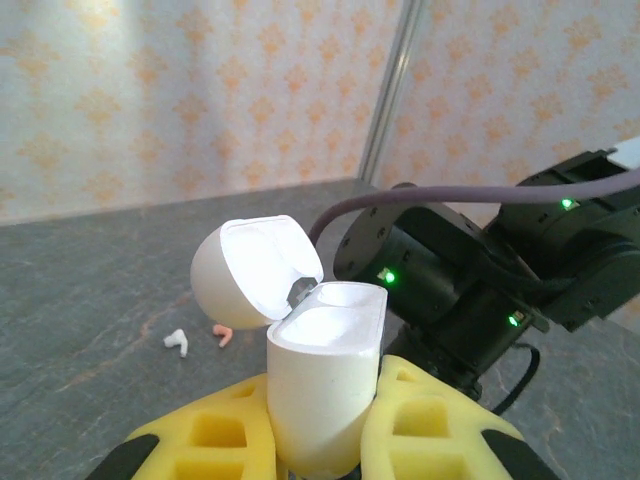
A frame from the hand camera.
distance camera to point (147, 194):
671 mm
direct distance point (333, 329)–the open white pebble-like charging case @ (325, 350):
12 mm
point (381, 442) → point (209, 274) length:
39 mm
